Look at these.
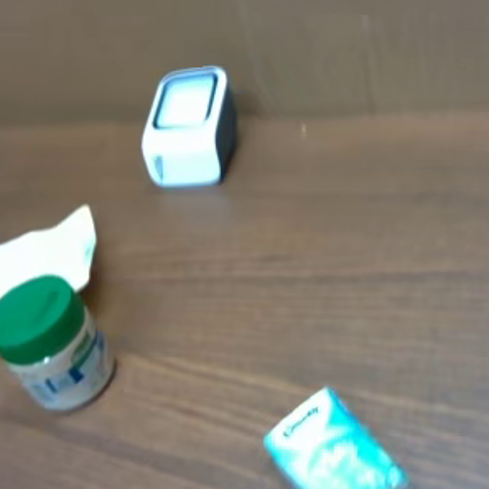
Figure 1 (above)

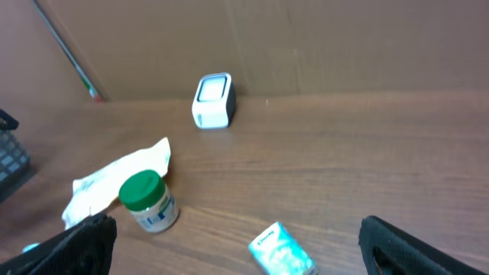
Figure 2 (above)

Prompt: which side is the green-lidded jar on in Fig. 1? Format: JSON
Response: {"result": "left"}

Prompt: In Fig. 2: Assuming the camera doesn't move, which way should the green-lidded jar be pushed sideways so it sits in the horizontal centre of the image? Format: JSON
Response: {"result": "right"}

